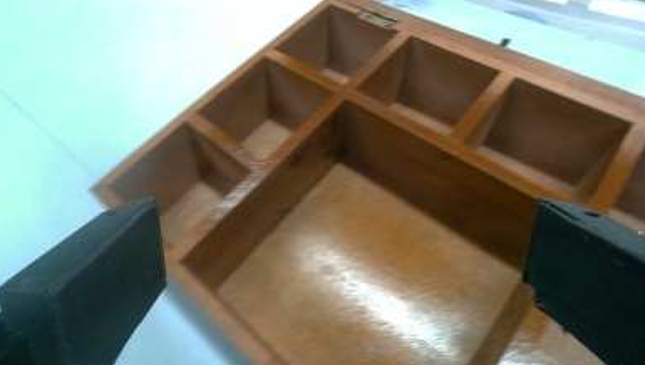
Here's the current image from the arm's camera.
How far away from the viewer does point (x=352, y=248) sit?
0.20 meters
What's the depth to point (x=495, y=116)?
0.21 meters
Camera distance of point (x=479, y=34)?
0.29 meters
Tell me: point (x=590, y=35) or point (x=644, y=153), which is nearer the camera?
point (x=644, y=153)
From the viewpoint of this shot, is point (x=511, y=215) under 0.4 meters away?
yes
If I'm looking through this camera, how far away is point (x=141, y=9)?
0.36 meters
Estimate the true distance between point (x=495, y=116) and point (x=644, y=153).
0.07 meters
